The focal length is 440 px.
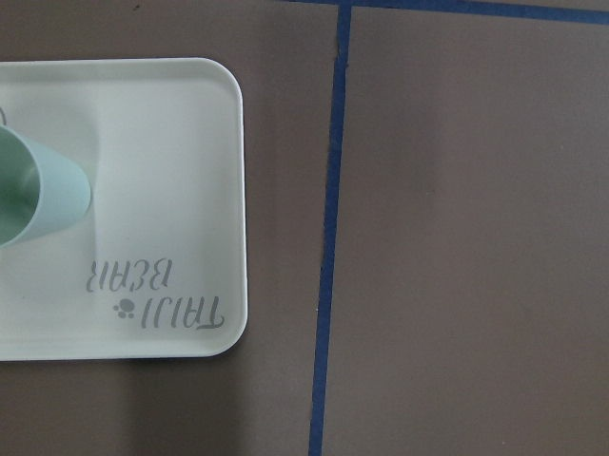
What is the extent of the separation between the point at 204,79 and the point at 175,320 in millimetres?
187

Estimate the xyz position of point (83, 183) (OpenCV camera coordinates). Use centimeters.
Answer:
(-16.8, -3.2, 33.1)

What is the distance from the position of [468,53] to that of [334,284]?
20.8 centimetres

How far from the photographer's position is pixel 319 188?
0.342 m

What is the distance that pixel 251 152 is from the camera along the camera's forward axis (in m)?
0.340

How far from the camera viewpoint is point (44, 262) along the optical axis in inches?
13.31

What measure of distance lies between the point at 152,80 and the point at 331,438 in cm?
31.1

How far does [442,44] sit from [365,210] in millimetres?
143

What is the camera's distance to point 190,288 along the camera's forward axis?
0.341m

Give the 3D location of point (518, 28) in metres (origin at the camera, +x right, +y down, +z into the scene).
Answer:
(0.166, -0.155, 0.343)

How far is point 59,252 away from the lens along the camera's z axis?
1.109 feet

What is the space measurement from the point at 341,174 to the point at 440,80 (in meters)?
0.106

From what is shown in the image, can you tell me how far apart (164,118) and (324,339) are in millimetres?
211

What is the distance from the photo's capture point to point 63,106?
33.6cm

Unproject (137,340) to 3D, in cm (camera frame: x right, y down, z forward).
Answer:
(-13.0, 8.8, 34.0)

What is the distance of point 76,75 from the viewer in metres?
0.334

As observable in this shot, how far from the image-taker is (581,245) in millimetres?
347

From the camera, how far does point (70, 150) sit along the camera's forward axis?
13.26 inches
